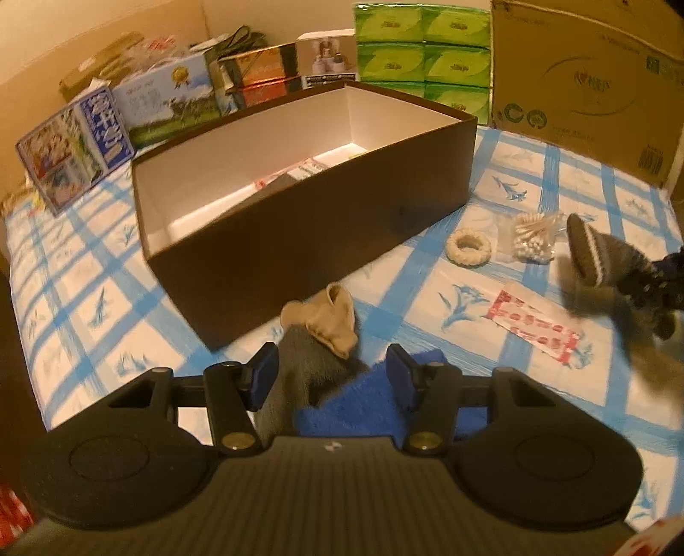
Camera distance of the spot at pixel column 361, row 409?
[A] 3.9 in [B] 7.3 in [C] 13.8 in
B
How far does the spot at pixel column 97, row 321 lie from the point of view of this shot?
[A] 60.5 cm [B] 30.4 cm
B
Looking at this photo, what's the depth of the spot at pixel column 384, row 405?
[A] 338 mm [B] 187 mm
B
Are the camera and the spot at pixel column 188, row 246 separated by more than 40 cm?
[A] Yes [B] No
B
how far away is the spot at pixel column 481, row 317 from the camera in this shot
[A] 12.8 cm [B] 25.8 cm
B
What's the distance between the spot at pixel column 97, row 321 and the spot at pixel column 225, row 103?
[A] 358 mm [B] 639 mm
B
